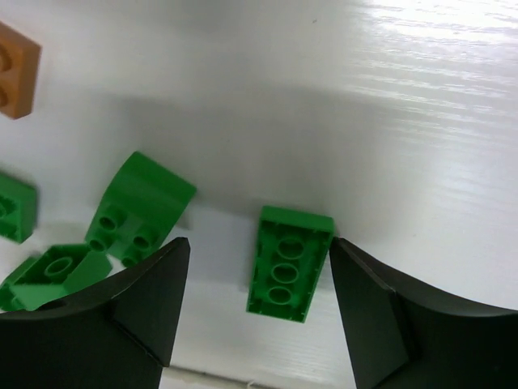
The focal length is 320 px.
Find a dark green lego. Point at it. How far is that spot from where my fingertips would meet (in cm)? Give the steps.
Where the fingertips would meet: pixel (258, 244), depth ≈ 14.9 cm
Dark green lego: pixel (294, 238), depth ≈ 13.6 cm
Ahead = object depth - fingertip depth = 13.6 - 14.9 = -1.3 cm
Right of the fingertips ≈ 1.5 cm
Down from the fingertips ≈ -0.4 cm
Distance = √(ahead² + right² + down²) = √((-1.3)² + 1.5² + (-0.4)²) = 2.0 cm
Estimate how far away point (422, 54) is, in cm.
10.4
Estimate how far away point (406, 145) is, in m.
0.121
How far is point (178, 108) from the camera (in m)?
0.125
